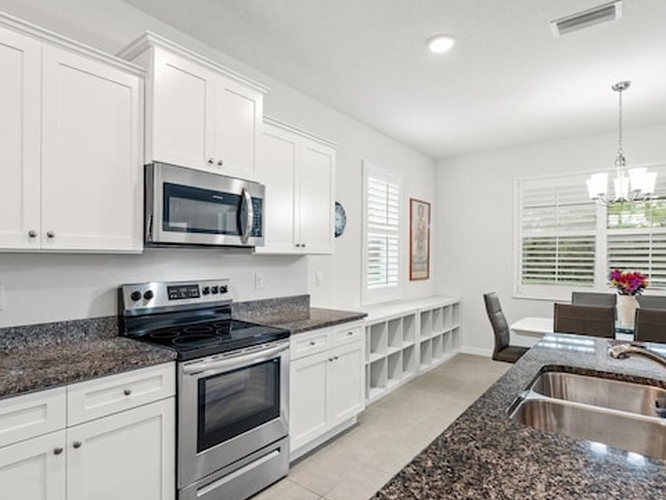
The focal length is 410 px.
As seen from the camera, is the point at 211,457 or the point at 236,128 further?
the point at 236,128

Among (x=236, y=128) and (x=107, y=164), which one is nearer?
(x=107, y=164)

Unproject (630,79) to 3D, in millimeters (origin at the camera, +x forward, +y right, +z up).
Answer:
(3368, 2346, 1344)

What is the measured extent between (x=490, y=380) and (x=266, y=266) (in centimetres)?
293

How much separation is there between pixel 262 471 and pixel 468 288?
163 inches

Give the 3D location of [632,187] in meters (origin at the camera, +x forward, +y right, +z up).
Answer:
(3.40, 2.39, 0.50)

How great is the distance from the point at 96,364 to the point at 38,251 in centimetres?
62

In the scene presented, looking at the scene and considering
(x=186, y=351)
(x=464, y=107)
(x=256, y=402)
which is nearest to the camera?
(x=186, y=351)

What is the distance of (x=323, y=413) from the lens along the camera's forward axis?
108 inches

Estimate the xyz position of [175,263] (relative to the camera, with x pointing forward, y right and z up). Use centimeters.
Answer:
(246, -98, -9)

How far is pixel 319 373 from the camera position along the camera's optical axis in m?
2.69

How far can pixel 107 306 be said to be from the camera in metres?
2.13

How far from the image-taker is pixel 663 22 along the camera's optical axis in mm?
2570

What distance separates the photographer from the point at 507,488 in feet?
2.62

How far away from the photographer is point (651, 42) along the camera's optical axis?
2804 millimetres

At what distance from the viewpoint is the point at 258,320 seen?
281 cm

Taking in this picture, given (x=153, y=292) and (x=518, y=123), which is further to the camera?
(x=518, y=123)

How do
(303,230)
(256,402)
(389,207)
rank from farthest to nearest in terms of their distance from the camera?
(389,207) → (303,230) → (256,402)

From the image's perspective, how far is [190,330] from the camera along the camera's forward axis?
89.3 inches

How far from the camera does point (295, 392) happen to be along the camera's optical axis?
98.4 inches

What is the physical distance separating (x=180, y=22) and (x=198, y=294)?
1701 millimetres

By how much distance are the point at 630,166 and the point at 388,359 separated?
3.42m

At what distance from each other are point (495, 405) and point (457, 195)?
486cm
